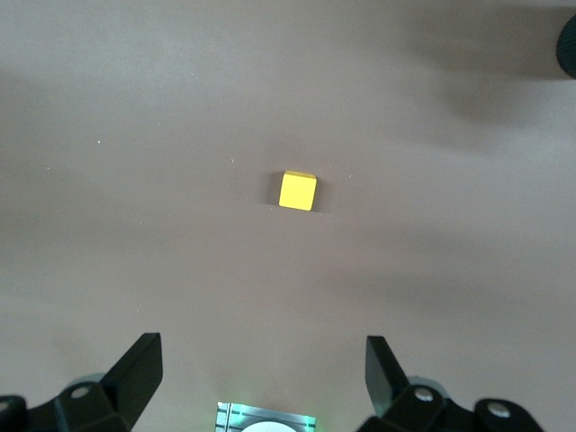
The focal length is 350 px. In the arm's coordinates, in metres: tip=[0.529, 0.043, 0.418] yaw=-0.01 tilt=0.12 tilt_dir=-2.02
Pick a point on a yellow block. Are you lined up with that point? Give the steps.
Yellow block: pixel (299, 184)
Where the gripper would land: (292, 201)
Error right in the picture ~ 0.010 m
Error up in the picture ~ 0.026 m
Picture right, in the arm's axes = (cos(yaw), sin(yaw)) = (cos(-0.01), sin(-0.01)) = (1.000, -0.010)
Picture up, in the arm's axes = (-sin(yaw), cos(yaw)) = (0.010, 1.000)
Move = error right * picture right + error up * picture up = 0.010 * (1.000, -0.010) + 0.026 * (0.010, 1.000) = (0.010, 0.026) m
Goal = tip + move = (0.529, 0.043) + (0.010, 0.026) = (0.539, 0.069) m
Length of the move = sqrt(0.010**2 + 0.026**2) = 0.028 m
Lined up (within 0.02 m)? 0.028 >= 0.02, so no
